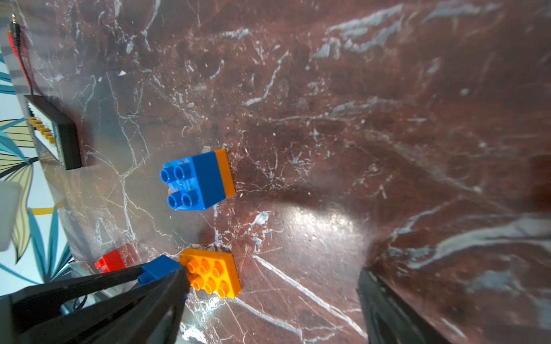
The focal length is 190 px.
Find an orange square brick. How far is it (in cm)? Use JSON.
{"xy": [211, 267], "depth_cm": 16.0}
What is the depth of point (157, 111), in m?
0.169
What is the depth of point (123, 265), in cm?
30.0
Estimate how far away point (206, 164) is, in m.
0.122
